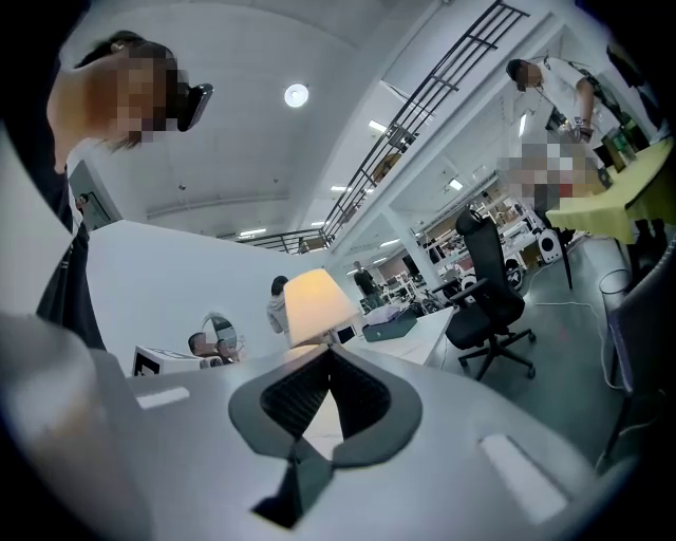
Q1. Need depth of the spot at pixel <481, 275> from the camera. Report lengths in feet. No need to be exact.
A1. 3

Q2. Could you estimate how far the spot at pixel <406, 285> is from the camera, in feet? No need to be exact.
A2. 22

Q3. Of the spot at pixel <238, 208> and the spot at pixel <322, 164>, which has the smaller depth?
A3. spot at pixel <322, 164>

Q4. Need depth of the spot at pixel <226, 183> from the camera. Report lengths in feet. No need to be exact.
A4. 15

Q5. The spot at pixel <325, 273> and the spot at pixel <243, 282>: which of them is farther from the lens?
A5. spot at pixel <243, 282>

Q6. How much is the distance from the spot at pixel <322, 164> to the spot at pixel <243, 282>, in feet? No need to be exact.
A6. 14

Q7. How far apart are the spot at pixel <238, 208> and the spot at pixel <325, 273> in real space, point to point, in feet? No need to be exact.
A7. 22

